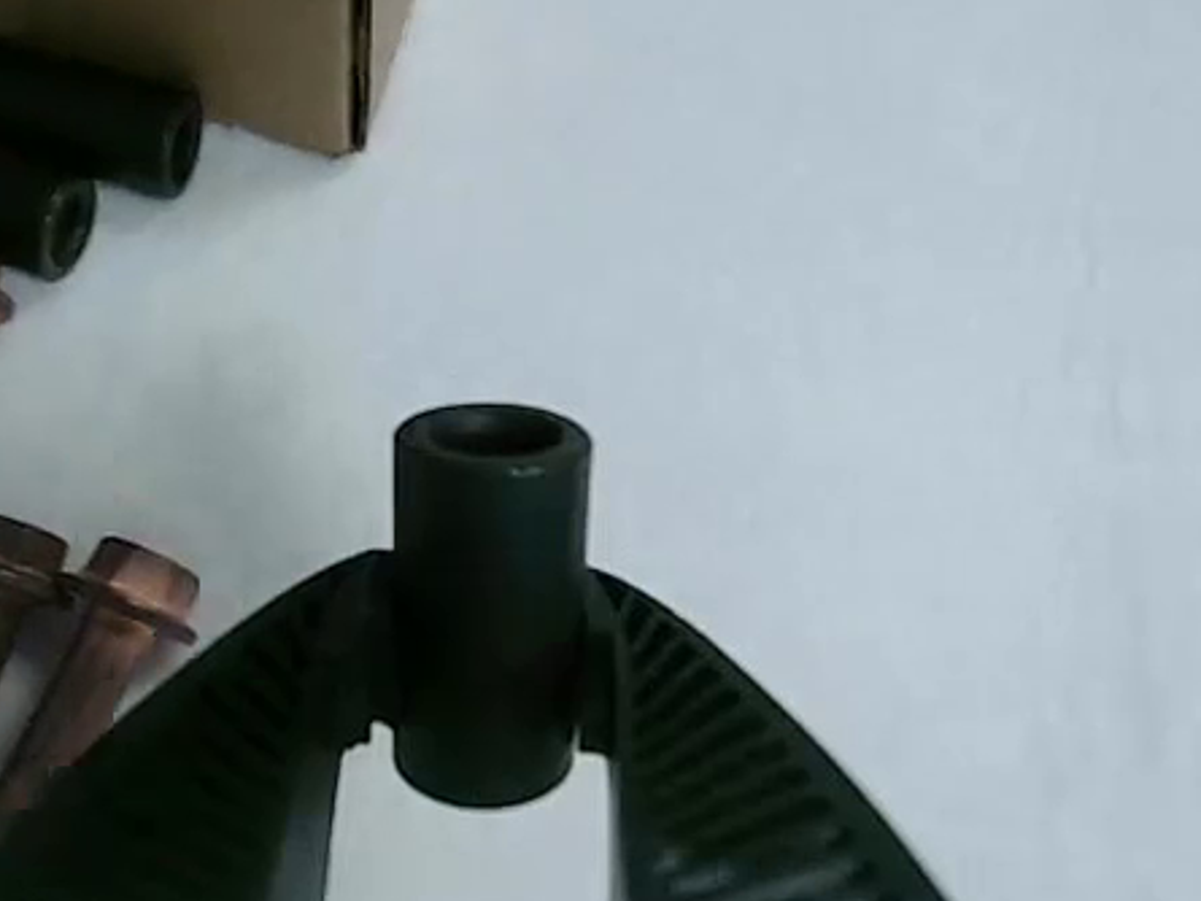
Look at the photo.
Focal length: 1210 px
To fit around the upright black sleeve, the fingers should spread 2.1 cm.
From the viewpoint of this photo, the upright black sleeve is 12.5 cm away.
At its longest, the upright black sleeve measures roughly 4.4 cm.
